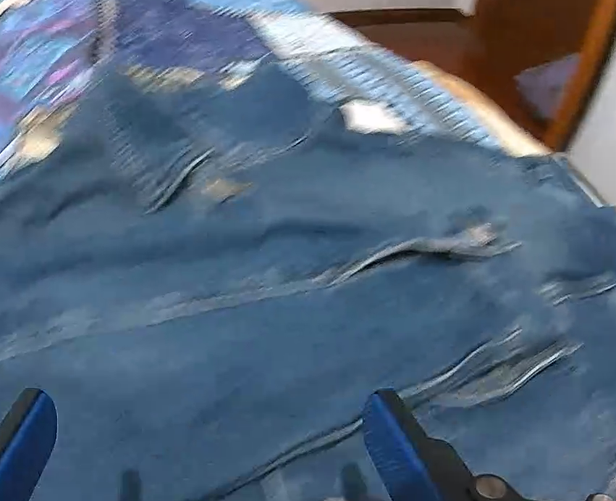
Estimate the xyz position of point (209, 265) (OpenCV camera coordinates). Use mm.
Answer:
(-53, 8, 238)

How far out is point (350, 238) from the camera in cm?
26.8

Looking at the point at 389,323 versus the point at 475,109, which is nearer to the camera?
the point at 389,323

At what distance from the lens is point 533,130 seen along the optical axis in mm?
1428

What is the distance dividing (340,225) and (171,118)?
5.10 inches

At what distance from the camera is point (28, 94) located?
0.363 m

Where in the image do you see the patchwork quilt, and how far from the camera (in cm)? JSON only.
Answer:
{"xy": [93, 27], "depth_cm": 40.0}

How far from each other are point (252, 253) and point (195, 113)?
0.372ft

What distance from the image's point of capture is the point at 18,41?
40.1 cm

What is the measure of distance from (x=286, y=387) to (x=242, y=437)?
0.103ft

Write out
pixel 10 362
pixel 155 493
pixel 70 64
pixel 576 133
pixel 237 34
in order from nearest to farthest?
pixel 155 493 < pixel 10 362 < pixel 70 64 < pixel 237 34 < pixel 576 133

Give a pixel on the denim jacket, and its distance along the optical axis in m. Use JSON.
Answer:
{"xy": [245, 317], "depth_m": 0.221}

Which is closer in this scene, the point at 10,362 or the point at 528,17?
the point at 10,362

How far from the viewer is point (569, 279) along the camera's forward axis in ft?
0.894

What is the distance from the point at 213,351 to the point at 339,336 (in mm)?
63

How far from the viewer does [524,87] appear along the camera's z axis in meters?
1.460

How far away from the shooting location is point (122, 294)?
0.714 ft

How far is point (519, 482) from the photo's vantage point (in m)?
0.168

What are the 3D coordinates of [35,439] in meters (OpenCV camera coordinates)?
(-0.060, 0.043, 0.080)
